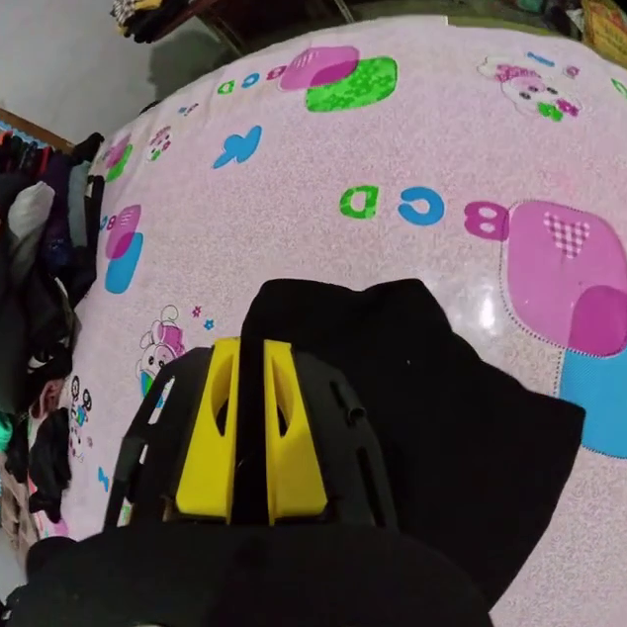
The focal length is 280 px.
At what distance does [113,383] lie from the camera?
1.319 ft

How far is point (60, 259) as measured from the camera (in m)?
0.468

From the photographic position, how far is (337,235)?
29.3 cm

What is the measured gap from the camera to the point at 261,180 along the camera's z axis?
36.2 cm

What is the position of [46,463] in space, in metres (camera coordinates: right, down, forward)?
(-0.622, 0.359, 0.393)

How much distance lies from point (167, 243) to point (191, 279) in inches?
4.40

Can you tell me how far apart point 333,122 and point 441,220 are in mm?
207

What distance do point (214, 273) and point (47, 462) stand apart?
0.637m

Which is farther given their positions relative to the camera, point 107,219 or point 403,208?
point 107,219

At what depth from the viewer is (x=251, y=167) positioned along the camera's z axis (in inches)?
14.86

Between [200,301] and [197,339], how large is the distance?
5.3cm

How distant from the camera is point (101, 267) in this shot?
528 mm

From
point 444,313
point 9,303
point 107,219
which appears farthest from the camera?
point 107,219

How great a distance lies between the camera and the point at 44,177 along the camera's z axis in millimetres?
459

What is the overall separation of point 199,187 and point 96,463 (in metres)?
0.564

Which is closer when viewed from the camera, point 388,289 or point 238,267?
point 388,289

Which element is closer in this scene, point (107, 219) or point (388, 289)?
point (388, 289)

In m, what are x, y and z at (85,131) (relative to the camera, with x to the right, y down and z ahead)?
(-1.588, -1.453, 1.363)

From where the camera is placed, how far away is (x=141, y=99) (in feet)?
5.348

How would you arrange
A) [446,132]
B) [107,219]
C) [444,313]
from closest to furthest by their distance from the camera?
[444,313] → [446,132] → [107,219]

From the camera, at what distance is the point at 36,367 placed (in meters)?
0.422

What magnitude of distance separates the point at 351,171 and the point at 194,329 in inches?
10.96

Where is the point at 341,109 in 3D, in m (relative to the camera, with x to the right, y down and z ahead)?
(0.053, -0.281, 0.336)
